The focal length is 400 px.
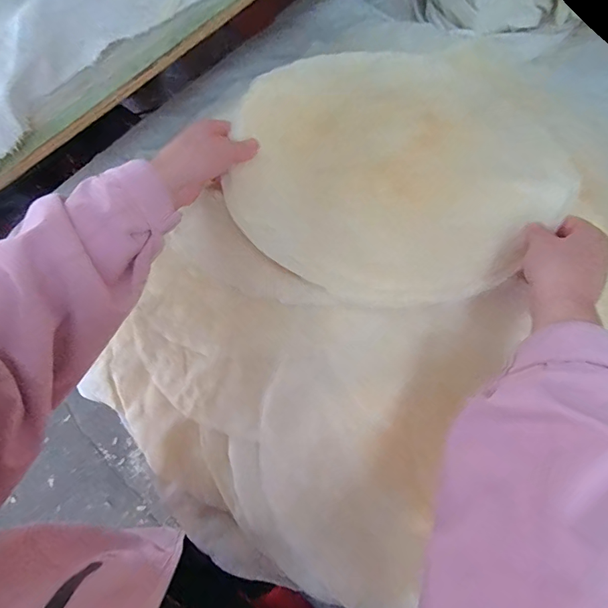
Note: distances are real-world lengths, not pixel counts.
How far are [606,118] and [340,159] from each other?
0.42m

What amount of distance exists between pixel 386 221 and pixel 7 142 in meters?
0.39

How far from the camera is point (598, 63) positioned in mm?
628

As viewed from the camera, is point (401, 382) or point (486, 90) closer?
point (401, 382)

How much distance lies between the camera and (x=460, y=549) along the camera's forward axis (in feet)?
0.76

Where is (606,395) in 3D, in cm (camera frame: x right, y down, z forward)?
(18.6, 5.6, 24.7)

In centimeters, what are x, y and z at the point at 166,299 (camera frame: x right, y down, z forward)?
(-14.9, -0.5, 43.2)

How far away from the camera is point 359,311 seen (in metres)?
0.39

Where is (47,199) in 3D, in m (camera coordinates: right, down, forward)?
(-0.206, -0.084, 0.322)

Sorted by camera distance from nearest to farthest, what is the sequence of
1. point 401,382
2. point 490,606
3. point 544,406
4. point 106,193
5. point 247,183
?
point 490,606 < point 544,406 < point 106,193 < point 401,382 < point 247,183

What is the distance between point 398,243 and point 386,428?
0.589ft

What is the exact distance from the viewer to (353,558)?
1.179 ft

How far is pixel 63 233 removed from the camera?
0.28 m

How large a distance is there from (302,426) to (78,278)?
9.05 inches

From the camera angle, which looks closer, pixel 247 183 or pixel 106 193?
pixel 106 193

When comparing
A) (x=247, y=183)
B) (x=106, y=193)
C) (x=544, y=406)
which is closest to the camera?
(x=544, y=406)

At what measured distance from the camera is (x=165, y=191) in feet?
1.16

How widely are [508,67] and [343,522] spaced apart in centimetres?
62.8

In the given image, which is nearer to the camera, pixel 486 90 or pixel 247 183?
pixel 247 183

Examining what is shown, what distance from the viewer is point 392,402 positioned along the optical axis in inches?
15.11

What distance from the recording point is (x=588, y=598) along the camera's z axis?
0.572ft

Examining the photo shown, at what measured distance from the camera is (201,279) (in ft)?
1.39

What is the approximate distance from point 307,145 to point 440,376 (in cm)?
28.2
